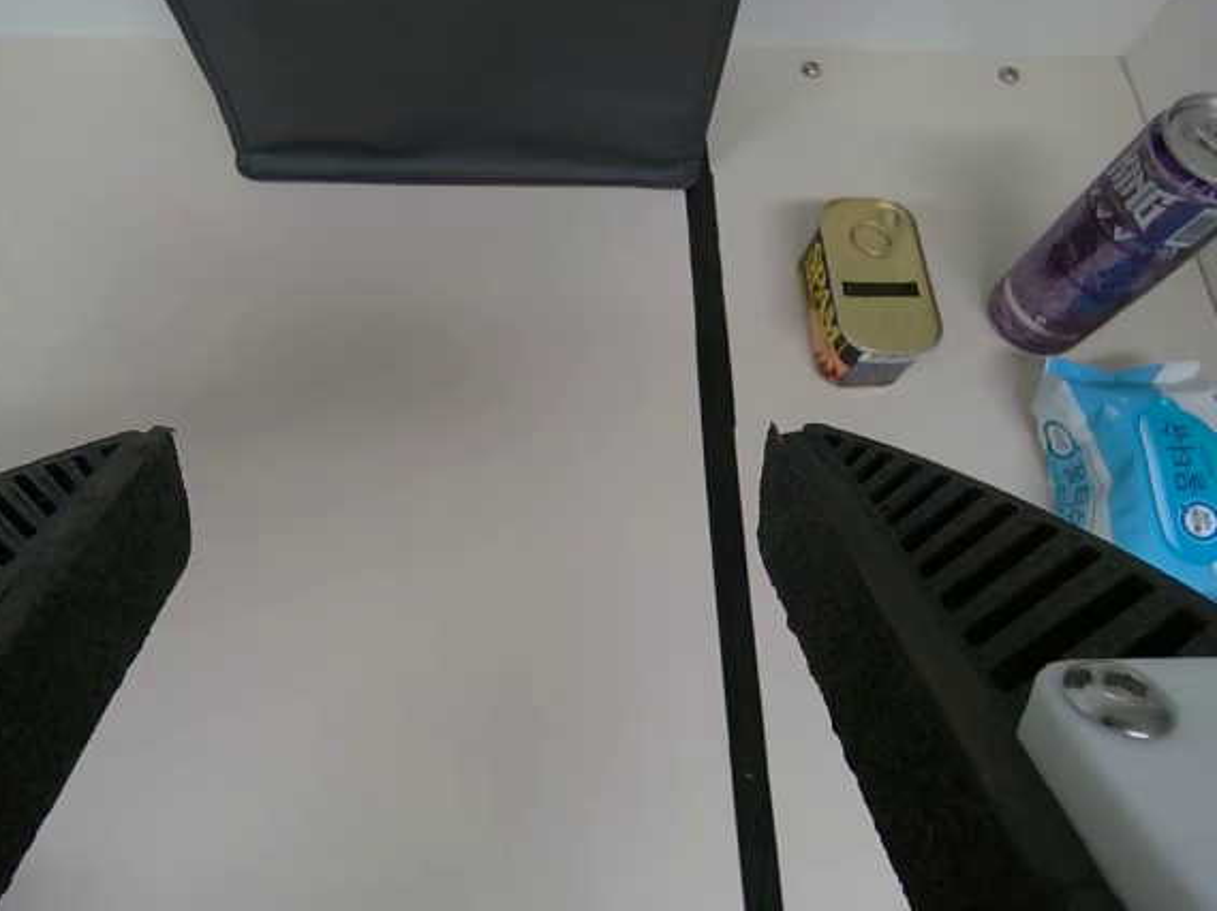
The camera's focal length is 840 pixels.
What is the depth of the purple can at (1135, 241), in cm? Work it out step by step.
Physical size ≈ 5.7 cm
Opposite edges: (1084, 190), (1169, 275)
Size in pixels = √((1169 - 1084)² + (275 - 190)²) = 120 px
Depth = focal length · physical size / size in pixels = 840 · 5.7 / 120 = 39.9 cm
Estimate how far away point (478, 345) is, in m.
0.49
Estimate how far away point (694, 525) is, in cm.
44.8
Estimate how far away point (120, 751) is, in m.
0.40
